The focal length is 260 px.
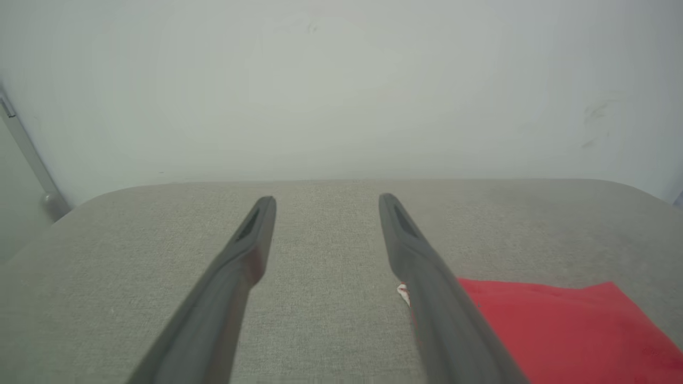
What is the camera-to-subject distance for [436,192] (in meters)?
0.448

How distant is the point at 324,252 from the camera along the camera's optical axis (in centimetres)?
31.0

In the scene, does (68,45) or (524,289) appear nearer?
(524,289)

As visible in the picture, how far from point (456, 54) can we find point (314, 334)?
58.8 cm

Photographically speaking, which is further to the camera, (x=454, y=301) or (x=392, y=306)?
(x=392, y=306)

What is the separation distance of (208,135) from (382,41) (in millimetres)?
432

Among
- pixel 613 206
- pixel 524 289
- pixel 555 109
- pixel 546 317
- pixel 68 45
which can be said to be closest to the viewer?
pixel 546 317

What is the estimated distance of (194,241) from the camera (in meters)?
0.323

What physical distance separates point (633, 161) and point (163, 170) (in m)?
1.310

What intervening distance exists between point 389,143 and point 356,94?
0.145 metres

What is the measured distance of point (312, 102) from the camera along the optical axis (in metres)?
0.580

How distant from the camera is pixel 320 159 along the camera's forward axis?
0.650m

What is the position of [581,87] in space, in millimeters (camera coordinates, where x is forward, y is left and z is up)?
(615, -587, 233)

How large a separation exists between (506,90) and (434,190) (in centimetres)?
35.3

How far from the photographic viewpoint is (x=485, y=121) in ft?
2.094

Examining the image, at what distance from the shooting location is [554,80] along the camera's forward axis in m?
0.602

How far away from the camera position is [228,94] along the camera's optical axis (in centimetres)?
55.8

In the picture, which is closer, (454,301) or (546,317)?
(454,301)

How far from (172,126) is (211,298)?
25.45 inches

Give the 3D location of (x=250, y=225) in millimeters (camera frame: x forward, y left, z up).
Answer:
(90, 31, -15)

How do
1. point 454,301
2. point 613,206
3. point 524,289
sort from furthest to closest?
1. point 613,206
2. point 524,289
3. point 454,301

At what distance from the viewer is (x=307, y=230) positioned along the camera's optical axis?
34.5 centimetres

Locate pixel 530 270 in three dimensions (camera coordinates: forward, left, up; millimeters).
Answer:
(296, -218, -100)
